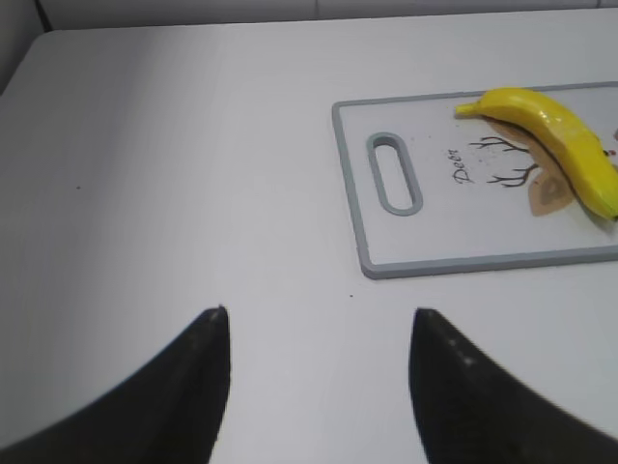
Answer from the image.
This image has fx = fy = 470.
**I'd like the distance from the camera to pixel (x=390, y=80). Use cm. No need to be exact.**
About 56 cm

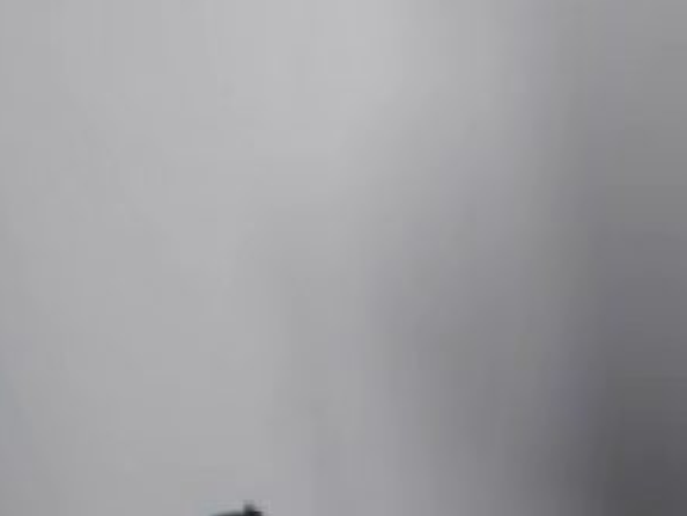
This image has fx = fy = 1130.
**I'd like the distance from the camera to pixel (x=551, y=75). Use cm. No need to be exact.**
About 23 cm

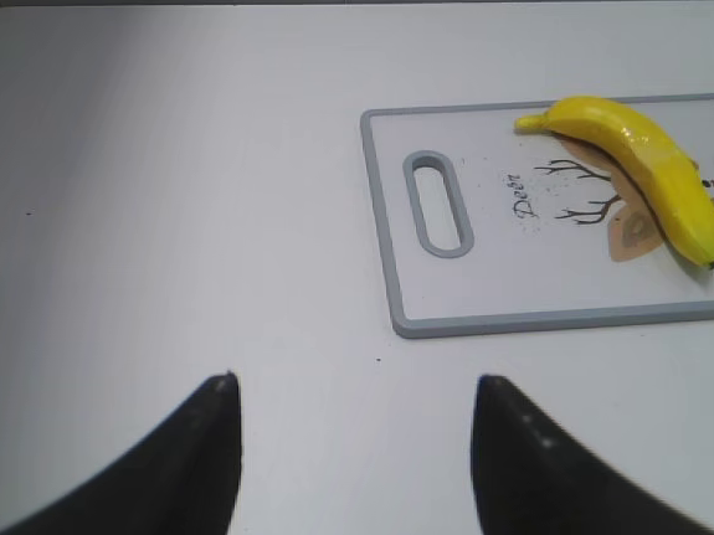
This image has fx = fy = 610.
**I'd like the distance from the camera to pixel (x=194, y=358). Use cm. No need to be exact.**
About 38 cm

